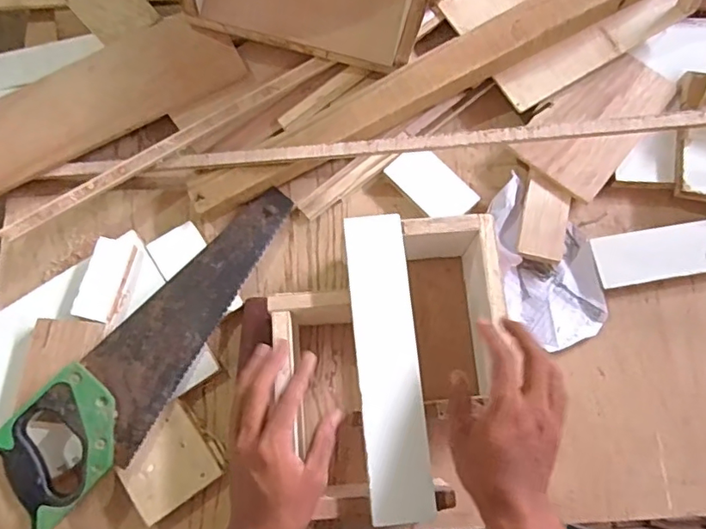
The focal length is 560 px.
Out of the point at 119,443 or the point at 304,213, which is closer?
the point at 119,443

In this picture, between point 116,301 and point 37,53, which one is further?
point 37,53

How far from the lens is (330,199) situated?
28.33 inches

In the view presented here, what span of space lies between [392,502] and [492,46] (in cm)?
54.5

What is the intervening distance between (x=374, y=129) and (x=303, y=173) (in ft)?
0.355

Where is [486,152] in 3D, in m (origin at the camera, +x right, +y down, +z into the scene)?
(0.176, -0.148, 0.736)

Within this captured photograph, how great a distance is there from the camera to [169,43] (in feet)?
2.456

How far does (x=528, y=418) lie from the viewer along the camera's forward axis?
1.516ft

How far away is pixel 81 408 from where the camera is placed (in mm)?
585

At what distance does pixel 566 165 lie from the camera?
0.700 metres

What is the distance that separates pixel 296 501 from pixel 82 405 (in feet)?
0.884

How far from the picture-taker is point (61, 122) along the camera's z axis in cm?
72.1

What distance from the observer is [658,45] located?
76.4 centimetres

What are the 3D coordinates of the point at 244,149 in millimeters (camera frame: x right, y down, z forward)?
(-141, -149, 727)

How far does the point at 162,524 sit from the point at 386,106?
21.82 inches

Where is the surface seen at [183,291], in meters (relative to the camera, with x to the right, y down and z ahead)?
(-0.199, 0.032, 0.657)

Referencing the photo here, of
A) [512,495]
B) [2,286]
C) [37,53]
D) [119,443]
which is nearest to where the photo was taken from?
[512,495]

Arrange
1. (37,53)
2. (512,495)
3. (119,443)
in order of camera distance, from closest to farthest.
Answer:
(512,495)
(119,443)
(37,53)

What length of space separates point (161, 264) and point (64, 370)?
15.9cm

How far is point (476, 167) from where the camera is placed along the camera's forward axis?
73.1 cm

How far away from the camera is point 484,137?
2.106ft

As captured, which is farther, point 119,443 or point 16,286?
point 16,286

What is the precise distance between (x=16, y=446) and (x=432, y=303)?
1.574 feet
